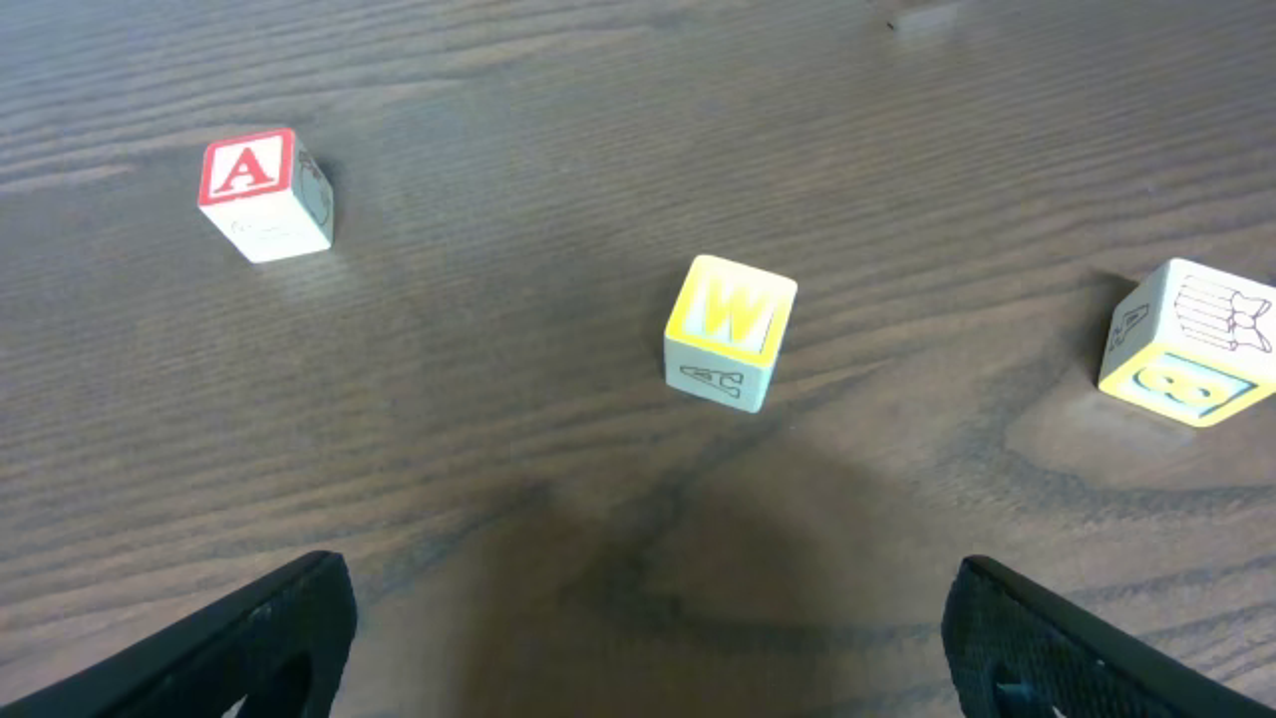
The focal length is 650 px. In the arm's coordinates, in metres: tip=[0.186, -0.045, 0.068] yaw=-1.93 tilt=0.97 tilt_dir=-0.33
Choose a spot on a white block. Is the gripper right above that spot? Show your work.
White block: at (1189, 359)
Going straight down, the gripper lands at: (654, 645)
Offset right in the image ≈ 0.140 m
Offset up in the image ≈ 0.064 m
Image right, in the arm's axes = (cos(yaw), sin(yaw)) = (cos(-1.93), sin(-1.93)) = (-0.352, -0.936)
Image up, in the arm's axes = (-sin(yaw), cos(yaw)) = (0.936, -0.352)
Move = offset right · image right + offset up · image up = 0.140 · (-0.352, -0.936) + 0.064 · (0.936, -0.352) = (0.011, -0.154) m
Target = tip + move = (0.186, -0.045) + (0.011, -0.154) = (0.197, -0.199) m
Distance to move = √(0.011² + (-0.154)²) = 0.154 m
Lined up (within 0.02 m)? 0.154 ≥ 0.02, so no
